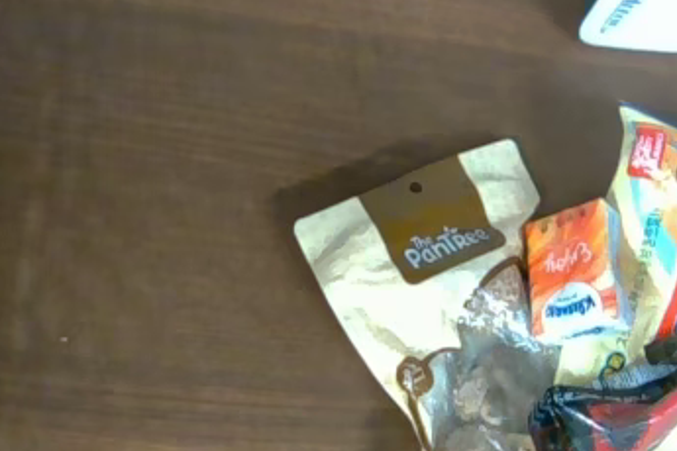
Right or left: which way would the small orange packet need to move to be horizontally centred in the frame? left
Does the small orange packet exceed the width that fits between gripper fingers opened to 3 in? no
